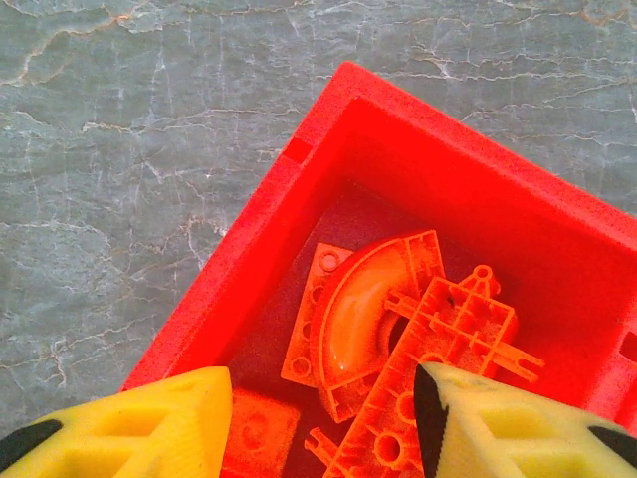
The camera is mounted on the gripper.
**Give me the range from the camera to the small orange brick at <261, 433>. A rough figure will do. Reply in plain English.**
16 cm.

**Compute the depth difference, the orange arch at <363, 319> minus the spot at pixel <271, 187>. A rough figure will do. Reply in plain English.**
by 4 cm

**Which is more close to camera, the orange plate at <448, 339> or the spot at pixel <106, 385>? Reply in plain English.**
The nearer one is the orange plate at <448, 339>.

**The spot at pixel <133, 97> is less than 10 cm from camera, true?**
No

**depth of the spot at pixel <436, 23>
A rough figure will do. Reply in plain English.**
Somewhere near 21 cm.

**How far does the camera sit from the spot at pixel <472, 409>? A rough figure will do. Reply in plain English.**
Estimated at 7 cm.

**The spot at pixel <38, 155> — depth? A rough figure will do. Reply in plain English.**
Somewhere near 21 cm.

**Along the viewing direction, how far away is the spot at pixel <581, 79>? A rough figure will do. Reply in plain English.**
About 21 cm from the camera.

